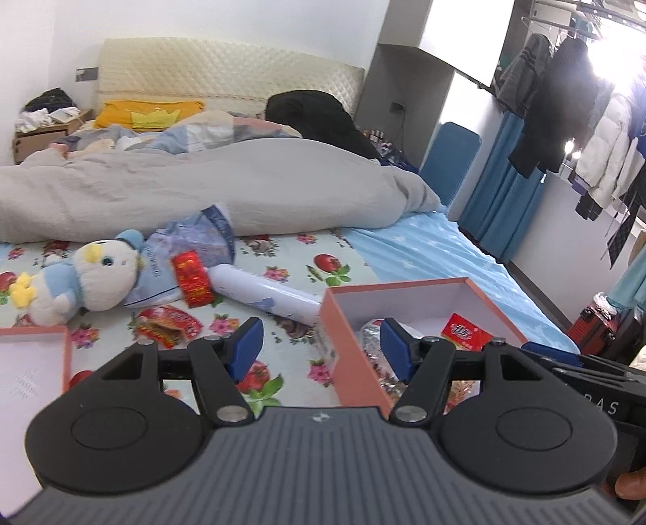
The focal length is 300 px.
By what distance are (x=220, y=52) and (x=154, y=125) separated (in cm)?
66.0

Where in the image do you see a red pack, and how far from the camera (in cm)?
[464,333], 46.4 cm

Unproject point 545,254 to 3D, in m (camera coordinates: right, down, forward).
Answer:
(1.785, 0.009, 1.943)

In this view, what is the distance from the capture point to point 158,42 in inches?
50.71

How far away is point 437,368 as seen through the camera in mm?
80

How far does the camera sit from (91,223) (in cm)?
50.9

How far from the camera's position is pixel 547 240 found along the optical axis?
6.282 feet

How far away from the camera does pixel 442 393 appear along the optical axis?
2.64 inches

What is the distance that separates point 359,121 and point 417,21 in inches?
35.67

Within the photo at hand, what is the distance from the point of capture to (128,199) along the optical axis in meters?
0.591

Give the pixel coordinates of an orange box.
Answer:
(351,323)

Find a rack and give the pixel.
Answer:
(564, 28)

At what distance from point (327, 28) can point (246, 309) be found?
78.63 inches

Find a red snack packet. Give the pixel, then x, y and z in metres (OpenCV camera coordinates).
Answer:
[167, 325], at (-0.247, 0.116, 0.427)

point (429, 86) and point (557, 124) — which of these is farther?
point (429, 86)

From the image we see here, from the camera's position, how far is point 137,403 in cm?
5.5

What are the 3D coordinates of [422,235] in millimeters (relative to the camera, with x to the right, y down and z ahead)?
(340, -60, 994)

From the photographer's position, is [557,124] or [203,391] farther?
[557,124]

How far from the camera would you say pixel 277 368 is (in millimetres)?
450

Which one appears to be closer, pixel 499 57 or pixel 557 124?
pixel 557 124

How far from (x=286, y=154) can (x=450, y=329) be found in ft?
2.373

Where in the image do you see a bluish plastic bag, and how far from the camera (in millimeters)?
(193, 242), 527 millimeters

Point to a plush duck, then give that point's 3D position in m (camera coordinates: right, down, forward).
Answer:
(76, 279), at (-0.390, 0.041, 0.360)
